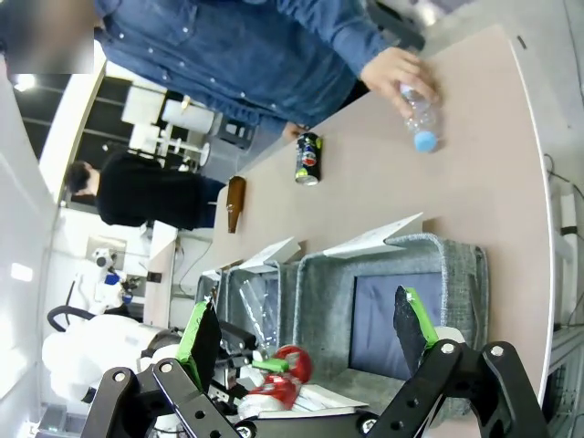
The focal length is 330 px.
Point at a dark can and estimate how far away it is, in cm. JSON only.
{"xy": [309, 158], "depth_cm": 71.9}
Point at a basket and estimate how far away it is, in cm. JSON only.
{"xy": [456, 275], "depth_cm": 31.6}
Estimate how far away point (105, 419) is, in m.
0.073
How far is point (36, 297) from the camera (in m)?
3.765
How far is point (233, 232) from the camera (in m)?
1.083
